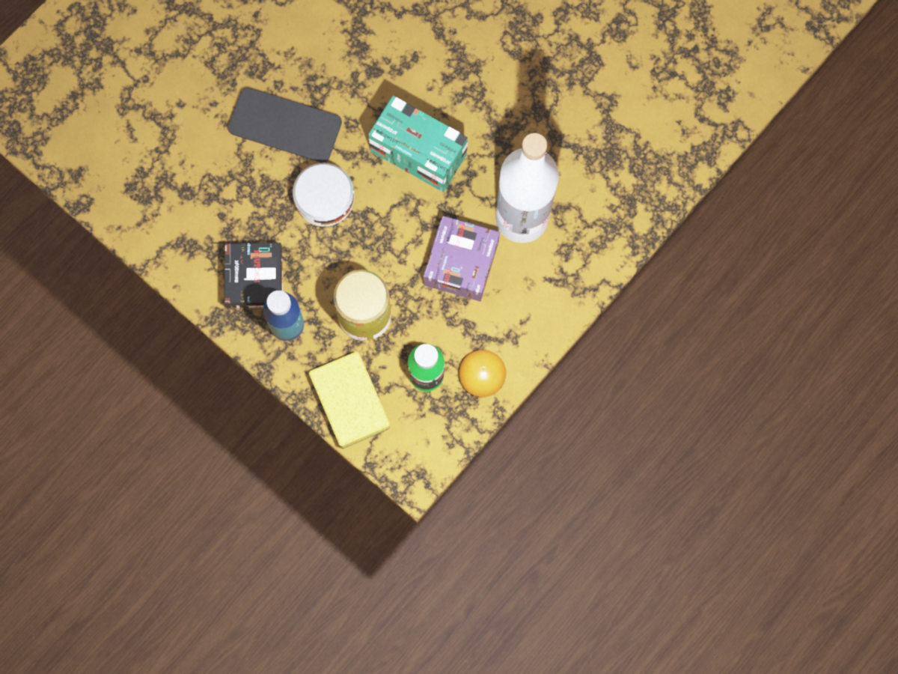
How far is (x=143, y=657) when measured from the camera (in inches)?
110.66

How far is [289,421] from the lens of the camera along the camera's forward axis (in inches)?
114.41

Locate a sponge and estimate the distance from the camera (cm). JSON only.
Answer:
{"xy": [349, 400], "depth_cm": 222.8}

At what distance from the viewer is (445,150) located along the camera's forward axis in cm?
226.1

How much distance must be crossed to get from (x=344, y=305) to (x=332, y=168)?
23.0 cm

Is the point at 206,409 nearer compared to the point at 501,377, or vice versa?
the point at 501,377

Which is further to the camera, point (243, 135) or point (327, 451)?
point (327, 451)

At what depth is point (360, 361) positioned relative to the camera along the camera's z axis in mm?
2240

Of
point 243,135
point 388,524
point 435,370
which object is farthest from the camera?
point 388,524

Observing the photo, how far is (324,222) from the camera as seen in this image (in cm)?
229.3

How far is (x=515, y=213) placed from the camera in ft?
7.178

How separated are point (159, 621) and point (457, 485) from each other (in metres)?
0.567

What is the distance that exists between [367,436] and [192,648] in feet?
2.561

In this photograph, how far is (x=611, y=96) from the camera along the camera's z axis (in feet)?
7.747

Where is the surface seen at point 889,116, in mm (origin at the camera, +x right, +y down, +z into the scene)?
(822, -411, 3046)

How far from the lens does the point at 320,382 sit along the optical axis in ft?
7.326

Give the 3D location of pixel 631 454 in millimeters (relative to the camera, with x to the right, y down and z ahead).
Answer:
(323, 209, 2898)

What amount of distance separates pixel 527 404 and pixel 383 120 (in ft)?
2.641
